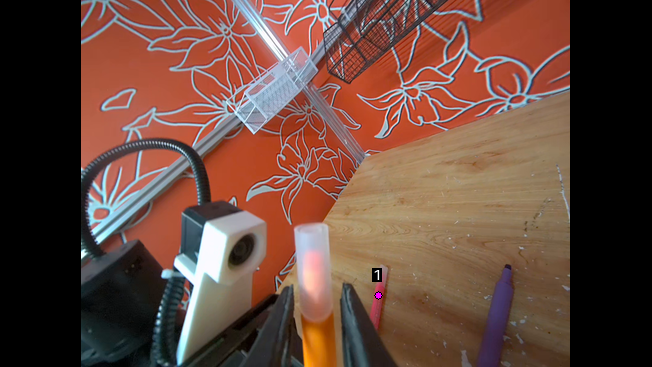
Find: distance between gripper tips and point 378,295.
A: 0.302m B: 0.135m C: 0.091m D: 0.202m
A
